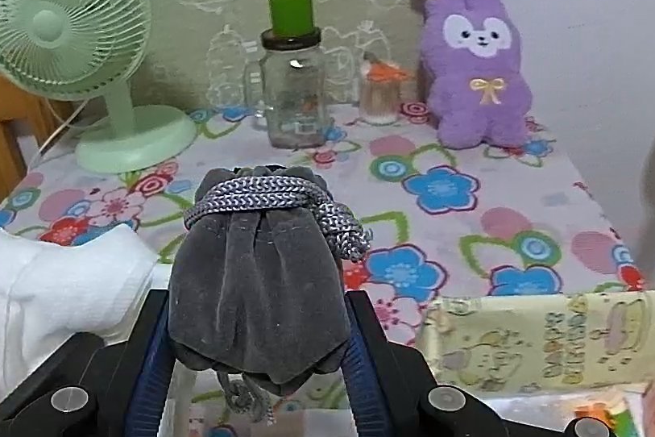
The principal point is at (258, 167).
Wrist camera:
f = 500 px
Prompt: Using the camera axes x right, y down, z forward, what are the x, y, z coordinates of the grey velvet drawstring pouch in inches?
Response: (0.0, 1.0, 4.2)

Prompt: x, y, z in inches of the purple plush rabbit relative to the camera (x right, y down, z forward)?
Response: (10.5, -3.6, 21.3)

